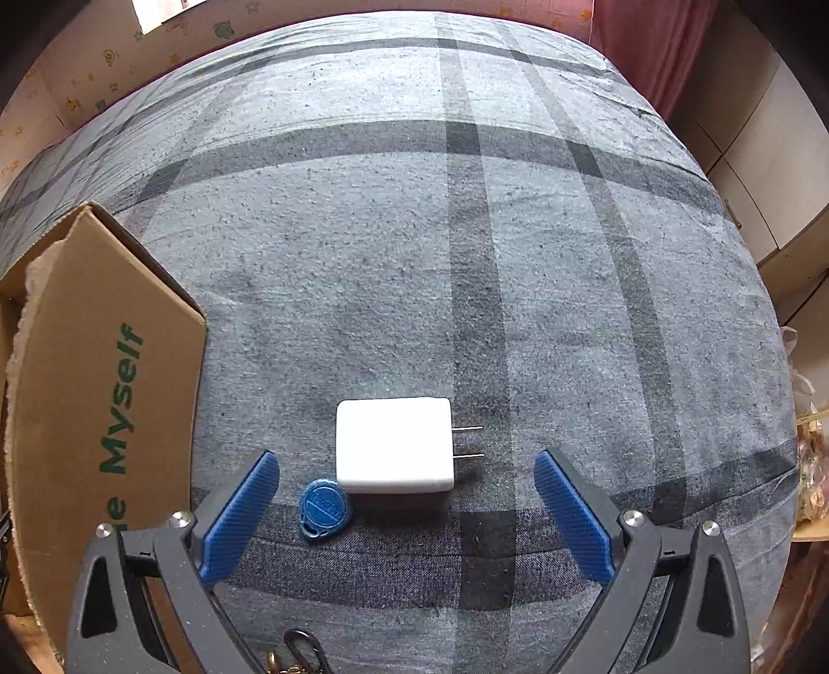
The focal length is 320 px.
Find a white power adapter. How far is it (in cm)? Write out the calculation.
Location: (392, 443)
Endpoints: (335, 448), (452, 443)
Apparent span = sqrt((452 - 335)^2 + (448 - 443)^2) = 117 px
Actual span ≈ 5.0 cm
Depth = focal length * actual span / apparent span = 320 * 5.0 / 117 = 13.7 cm
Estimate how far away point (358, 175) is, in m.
0.206
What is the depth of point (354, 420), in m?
0.136
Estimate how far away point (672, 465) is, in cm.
13.6
